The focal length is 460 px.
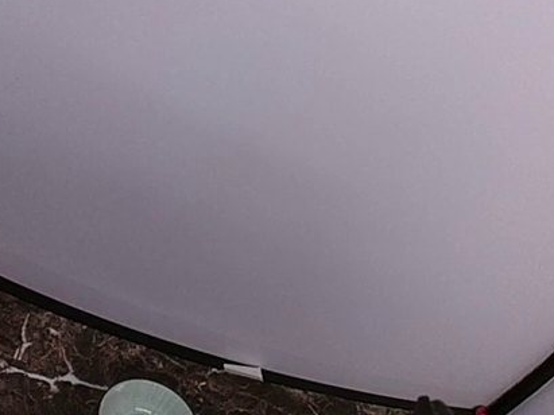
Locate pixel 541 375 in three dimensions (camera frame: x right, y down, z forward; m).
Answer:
(0.517, 0.343, 0.775)

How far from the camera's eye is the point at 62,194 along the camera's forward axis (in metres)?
0.493

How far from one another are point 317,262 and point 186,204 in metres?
0.178

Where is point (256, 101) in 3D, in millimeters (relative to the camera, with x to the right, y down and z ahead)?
(-21, -104, 449)

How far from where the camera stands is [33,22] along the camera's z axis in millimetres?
384

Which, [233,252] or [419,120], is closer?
[419,120]

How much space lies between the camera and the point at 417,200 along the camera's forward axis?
1.741 feet

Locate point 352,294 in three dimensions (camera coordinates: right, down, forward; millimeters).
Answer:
(100, 117, 609)

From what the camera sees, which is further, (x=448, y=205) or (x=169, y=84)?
(x=448, y=205)

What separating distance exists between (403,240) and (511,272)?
0.203 meters

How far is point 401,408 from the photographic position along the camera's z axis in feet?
2.400

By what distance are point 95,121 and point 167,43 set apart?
114mm

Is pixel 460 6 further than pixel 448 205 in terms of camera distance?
No

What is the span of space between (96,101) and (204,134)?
0.384 ft

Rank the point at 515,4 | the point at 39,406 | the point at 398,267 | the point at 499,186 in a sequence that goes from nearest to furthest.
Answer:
1. the point at 515,4
2. the point at 39,406
3. the point at 499,186
4. the point at 398,267

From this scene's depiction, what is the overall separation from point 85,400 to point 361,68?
47.7 cm

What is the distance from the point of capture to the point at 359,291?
60.8 centimetres

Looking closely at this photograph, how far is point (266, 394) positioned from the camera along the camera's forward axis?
0.628m

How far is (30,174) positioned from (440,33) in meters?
0.467

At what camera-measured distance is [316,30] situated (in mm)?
412

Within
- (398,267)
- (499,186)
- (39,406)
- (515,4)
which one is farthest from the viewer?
(398,267)

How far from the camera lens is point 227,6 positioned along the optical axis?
1.294 feet

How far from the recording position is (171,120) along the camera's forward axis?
1.491ft
